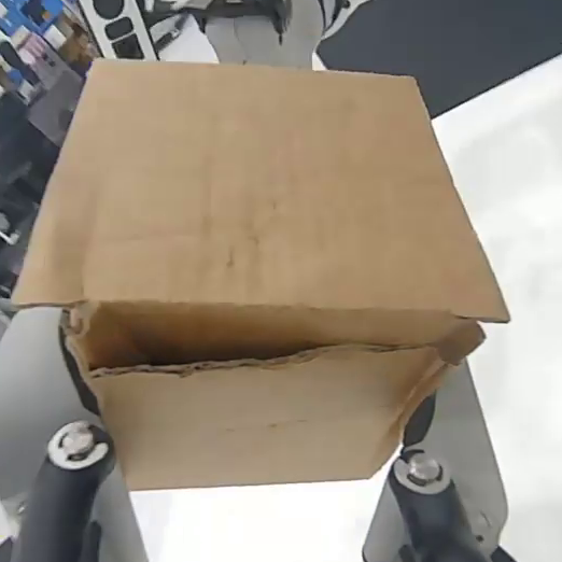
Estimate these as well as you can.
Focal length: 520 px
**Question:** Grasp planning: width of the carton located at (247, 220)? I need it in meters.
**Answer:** 0.085 meters.

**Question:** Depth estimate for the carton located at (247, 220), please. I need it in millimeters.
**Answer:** 98 millimeters.

